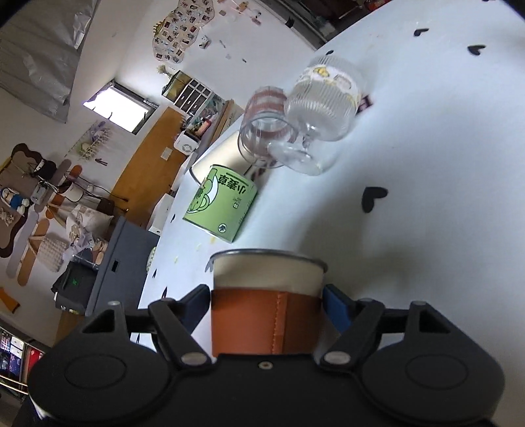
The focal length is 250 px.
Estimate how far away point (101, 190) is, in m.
1.78
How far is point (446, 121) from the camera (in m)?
0.14
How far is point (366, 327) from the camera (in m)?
0.07
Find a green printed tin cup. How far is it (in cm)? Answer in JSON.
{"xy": [217, 209], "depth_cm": 28.8}
